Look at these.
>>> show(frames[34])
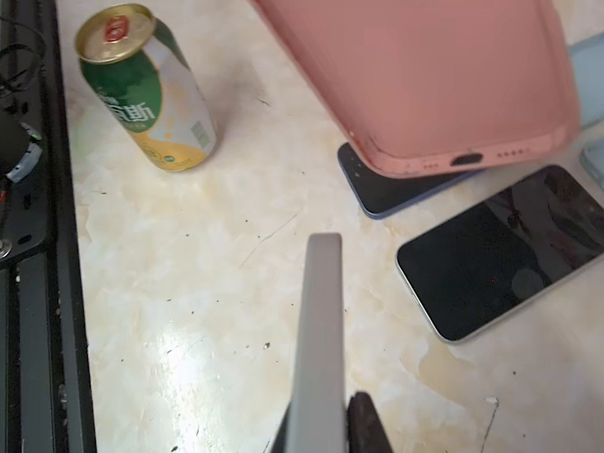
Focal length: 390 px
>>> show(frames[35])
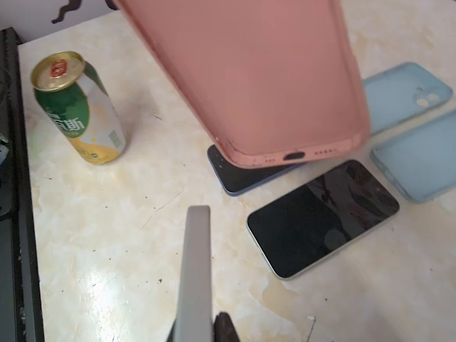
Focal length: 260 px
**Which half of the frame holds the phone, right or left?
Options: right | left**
right

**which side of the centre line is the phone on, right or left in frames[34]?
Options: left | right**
right

